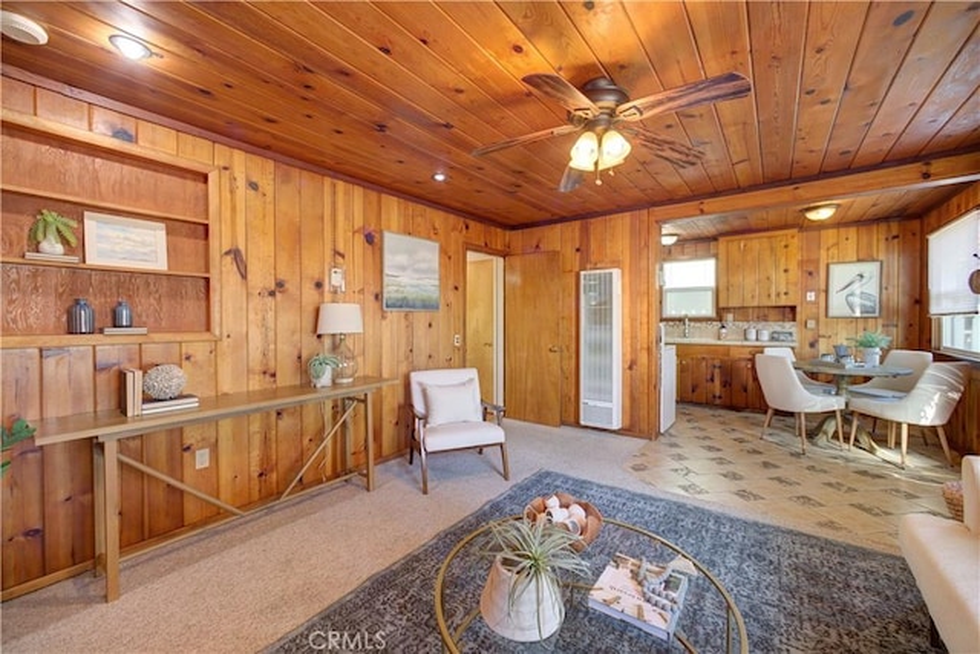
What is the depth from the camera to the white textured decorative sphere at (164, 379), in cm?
214.6
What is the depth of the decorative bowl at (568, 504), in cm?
159.1
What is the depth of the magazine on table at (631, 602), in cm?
133.8
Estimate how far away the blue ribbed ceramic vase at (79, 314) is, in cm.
203.5
